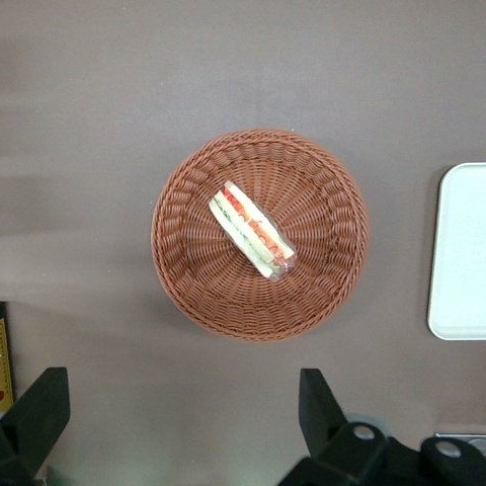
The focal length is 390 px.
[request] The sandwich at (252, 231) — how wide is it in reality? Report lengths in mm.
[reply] Approx. 51 mm
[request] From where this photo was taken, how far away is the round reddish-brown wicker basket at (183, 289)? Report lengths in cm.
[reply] Approx. 56.1 cm
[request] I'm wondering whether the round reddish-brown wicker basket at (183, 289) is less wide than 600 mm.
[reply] Yes
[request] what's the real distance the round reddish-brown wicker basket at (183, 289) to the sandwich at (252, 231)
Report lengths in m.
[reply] Approx. 0.144 m
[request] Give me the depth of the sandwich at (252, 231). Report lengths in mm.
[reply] Approx. 481 mm
